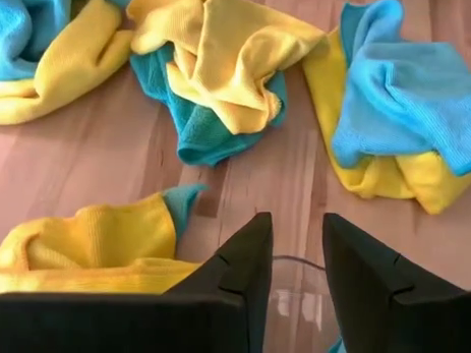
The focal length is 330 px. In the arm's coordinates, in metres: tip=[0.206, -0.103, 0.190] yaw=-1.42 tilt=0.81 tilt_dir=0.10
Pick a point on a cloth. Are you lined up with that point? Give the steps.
Cloth: pixel (238, 41)
Going straight down, the gripper lands at: (271, 296)
Error right in the picture ≈ -0.035 m
Error up in the picture ≈ 0.233 m
Picture right, in the arm's axes = (cos(yaw), sin(yaw)) = (cos(-1.42), sin(-1.42)) = (0.150, -0.989)
Picture up, in the arm's axes = (-sin(yaw), cos(yaw)) = (0.989, 0.150)
Move = error right · picture right + error up · picture up = -0.035 · (0.150, -0.989) + 0.233 · (0.989, 0.150) = (0.225, 0.070) m
Target = tip + move = (0.206, -0.103) + (0.225, 0.070) = (0.431, -0.033) m
Distance to move = √(0.225² + 0.070²) = 0.236 m
Lined up (within 0.02 m)? 0.236 ≥ 0.02, so no
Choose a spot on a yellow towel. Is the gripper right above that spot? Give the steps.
Yellow towel: pixel (416, 176)
Going straight down, the gripper lands at: (271, 296)
Error right in the picture ≈ 0.132 m
Error up in the picture ≈ 0.099 m
Picture right, in the arm's axes = (cos(yaw), sin(yaw)) = (cos(-1.42), sin(-1.42)) = (0.150, -0.989)
Picture up, in the arm's axes = (-sin(yaw), cos(yaw)) = (0.989, 0.150)
Move = error right · picture right + error up · picture up = 0.132 · (0.150, -0.989) + 0.099 · (0.989, 0.150) = (0.118, -0.116) m
Target = tip + move = (0.206, -0.103) + (0.118, -0.116) = (0.324, -0.219) m
Distance to move = √(0.118² + (-0.116)²) = 0.165 m
Lined up (within 0.02 m)? 0.165 ≥ 0.02, so no
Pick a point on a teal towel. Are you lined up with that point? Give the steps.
Teal towel: pixel (5, 21)
Going straight down, the gripper lands at: (271, 296)
Error right in the picture ≈ -0.252 m
Error up in the picture ≈ 0.231 m
Picture right, in the arm's axes = (cos(yaw), sin(yaw)) = (cos(-1.42), sin(-1.42)) = (0.150, -0.989)
Picture up, in the arm's axes = (-sin(yaw), cos(yaw)) = (0.989, 0.150)
Move = error right · picture right + error up · picture up = -0.252 · (0.150, -0.989) + 0.231 · (0.989, 0.150) = (0.191, 0.284) m
Target = tip + move = (0.206, -0.103) + (0.191, 0.284) = (0.397, 0.181) m
Distance to move = √(0.191² + 0.284²) = 0.342 m
Lined up (within 0.02 m)? 0.342 ≥ 0.02, so no
